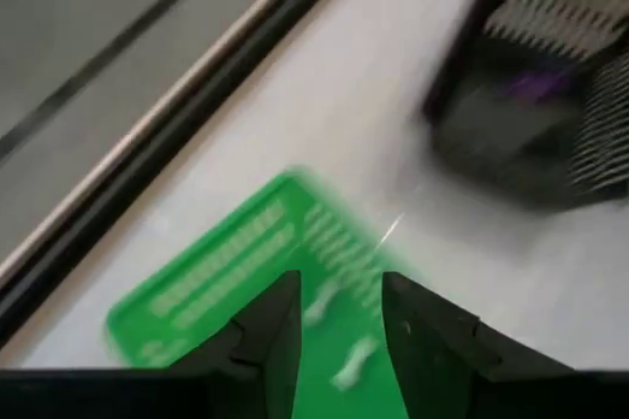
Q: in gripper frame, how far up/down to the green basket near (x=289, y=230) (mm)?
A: Down 23 millimetres
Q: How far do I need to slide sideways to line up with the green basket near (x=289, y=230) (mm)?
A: Left 21 millimetres
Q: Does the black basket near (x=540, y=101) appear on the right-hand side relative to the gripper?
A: Yes
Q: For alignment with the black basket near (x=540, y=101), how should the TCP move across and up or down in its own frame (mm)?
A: Right 148 millimetres; up 41 millimetres
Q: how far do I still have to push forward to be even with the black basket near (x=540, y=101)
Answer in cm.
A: About 17.9 centimetres
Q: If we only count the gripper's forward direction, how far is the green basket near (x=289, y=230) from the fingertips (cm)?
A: About 10.2 centimetres
